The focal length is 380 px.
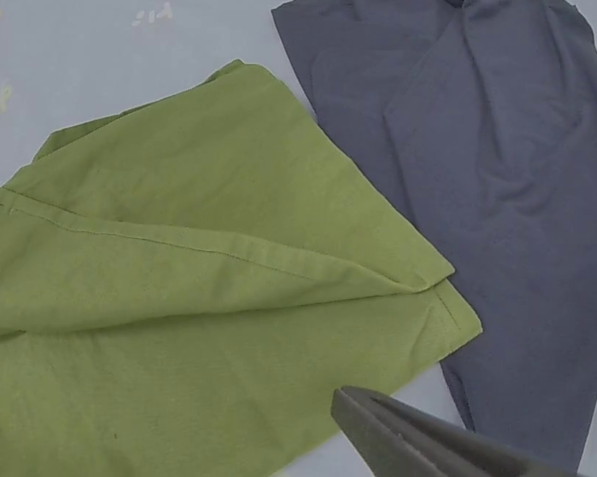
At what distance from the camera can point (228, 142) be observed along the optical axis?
0.281 m

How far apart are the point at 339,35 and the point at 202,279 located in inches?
10.82

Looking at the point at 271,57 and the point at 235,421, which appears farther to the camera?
the point at 271,57

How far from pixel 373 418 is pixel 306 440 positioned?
0.433 feet

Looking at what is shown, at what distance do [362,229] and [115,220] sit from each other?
170 mm

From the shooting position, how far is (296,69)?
33.5cm

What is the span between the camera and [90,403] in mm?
202

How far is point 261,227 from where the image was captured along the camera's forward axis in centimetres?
25.6

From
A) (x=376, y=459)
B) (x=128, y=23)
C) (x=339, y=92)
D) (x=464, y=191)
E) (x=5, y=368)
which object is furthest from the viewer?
(x=128, y=23)

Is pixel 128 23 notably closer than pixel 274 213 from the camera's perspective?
No

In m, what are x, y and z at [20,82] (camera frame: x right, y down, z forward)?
(-0.303, -0.181, 0.326)

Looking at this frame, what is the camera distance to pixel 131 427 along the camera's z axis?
0.201 metres

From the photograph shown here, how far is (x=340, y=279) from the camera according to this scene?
0.703ft

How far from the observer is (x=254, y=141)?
28.2 cm

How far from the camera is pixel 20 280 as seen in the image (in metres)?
0.186

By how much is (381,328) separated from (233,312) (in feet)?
0.285

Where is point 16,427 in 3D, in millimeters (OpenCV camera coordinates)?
(-173, 133, 187)

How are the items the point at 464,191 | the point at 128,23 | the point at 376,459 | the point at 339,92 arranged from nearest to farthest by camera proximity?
the point at 376,459, the point at 464,191, the point at 339,92, the point at 128,23

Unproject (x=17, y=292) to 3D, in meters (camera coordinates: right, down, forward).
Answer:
(-0.163, 0.036, 0.182)

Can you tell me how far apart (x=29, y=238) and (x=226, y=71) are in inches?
8.69

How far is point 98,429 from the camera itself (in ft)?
0.644

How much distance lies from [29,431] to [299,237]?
0.722ft

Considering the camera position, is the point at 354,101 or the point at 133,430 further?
the point at 354,101
